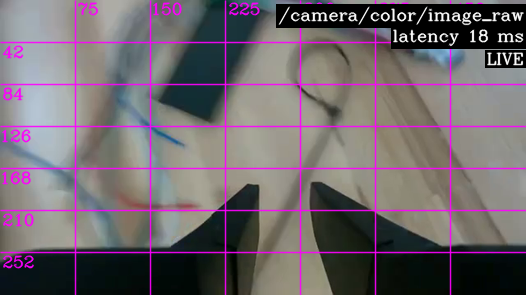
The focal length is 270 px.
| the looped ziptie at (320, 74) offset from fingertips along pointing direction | 9.4 centimeters |
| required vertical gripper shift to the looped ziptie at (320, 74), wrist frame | 4.2 centimeters up |
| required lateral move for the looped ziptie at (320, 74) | Right |
